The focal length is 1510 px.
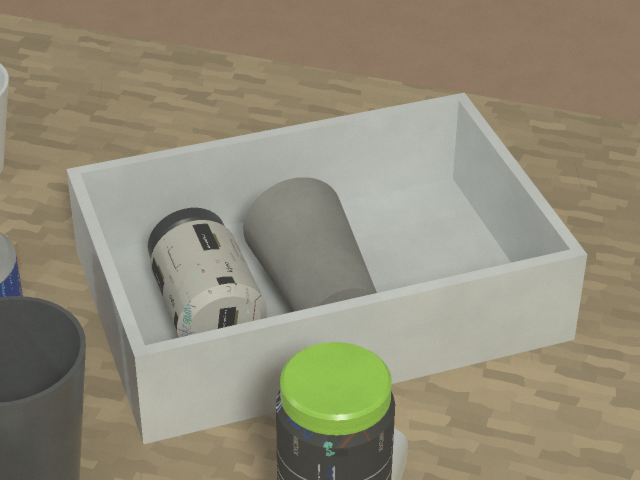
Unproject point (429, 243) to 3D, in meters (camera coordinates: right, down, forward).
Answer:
(0.080, 0.003, 1.097)

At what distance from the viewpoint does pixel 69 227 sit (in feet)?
3.655

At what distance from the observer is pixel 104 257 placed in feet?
3.182

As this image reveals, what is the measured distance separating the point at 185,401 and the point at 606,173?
1.362 ft

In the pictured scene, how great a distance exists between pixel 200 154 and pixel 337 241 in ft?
0.436

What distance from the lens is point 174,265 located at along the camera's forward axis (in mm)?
994

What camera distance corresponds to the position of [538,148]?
1196mm

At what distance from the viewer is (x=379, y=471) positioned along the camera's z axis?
0.807m

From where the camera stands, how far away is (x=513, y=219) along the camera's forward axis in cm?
106.0

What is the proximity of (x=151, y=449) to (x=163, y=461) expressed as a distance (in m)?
0.013

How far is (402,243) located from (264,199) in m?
0.122

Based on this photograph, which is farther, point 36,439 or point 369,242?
point 369,242

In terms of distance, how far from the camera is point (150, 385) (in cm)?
91.6

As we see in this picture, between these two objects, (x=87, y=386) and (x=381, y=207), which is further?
(x=381, y=207)

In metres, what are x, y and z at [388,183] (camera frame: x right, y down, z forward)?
(0.052, -0.043, 1.140)

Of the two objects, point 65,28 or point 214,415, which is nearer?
point 214,415

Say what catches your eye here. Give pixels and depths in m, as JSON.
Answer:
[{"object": "jar", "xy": [202, 273], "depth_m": 0.976}]

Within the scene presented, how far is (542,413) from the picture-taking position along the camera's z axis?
0.968 metres
